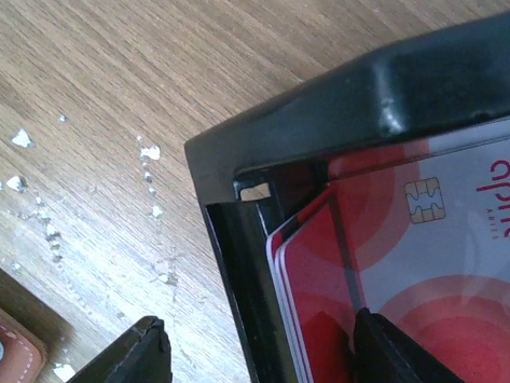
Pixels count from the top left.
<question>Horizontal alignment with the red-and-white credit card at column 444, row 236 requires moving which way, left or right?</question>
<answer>Looks like right.</answer>
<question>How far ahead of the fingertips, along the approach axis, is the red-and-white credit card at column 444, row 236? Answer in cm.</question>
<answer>Something like 2.4 centimeters.</answer>
